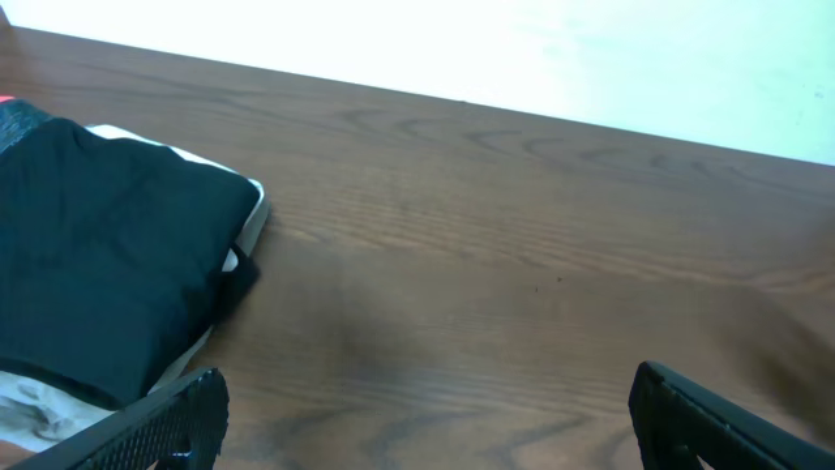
what's the forward distance to the dark cloth at [123, 216] from the fingertips along the gripper's pointing direction
A) 21.1 cm
B) 80.9 cm
C) 41.3 cm
Answer: A
Where does the dark cloth at [123, 216] sit, left or right, with respect to the gripper?
A) right
B) left
Answer: B
